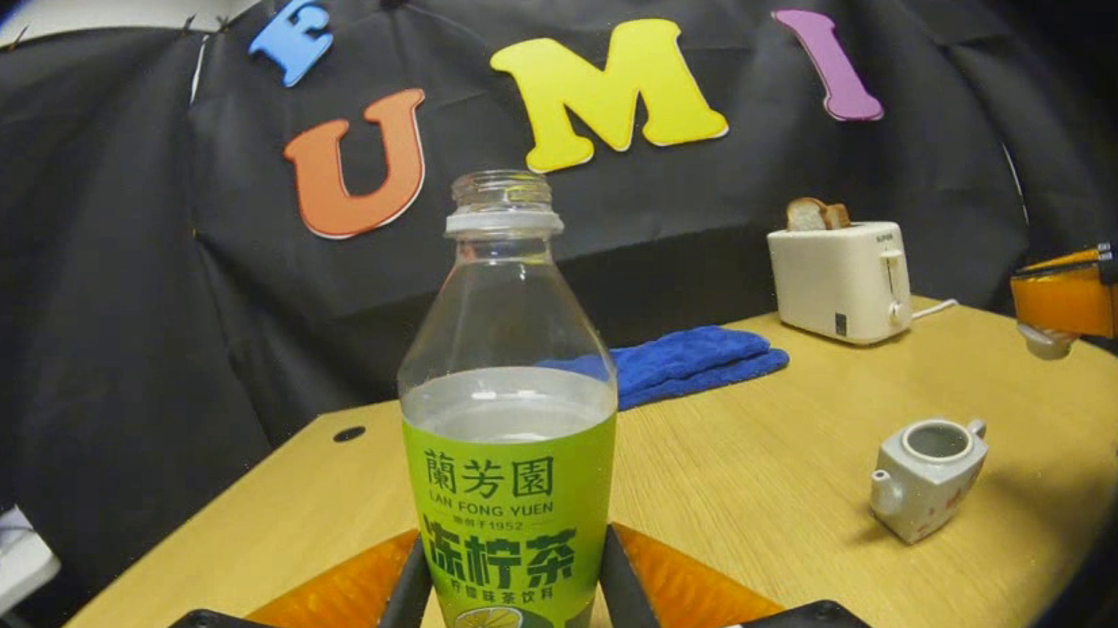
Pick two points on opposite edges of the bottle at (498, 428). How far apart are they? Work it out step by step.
Physical span ≈ 5.5 cm
Edges: (405, 440), (614, 414)
Span in the image = √((614 - 405)² + (440 - 414)²) = 211 px
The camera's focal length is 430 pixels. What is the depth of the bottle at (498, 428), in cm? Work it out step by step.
Distance = focal length × physical span / span in the image = 430 × 5.5 / 211 = 11.2 cm
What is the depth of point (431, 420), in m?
0.10
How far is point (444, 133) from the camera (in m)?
0.68
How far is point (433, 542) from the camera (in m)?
0.11
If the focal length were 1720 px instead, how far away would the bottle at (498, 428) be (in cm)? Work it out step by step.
Distance = focal length × physical span / span in the image = 1720 × 5.5 / 211 = 44.8 cm
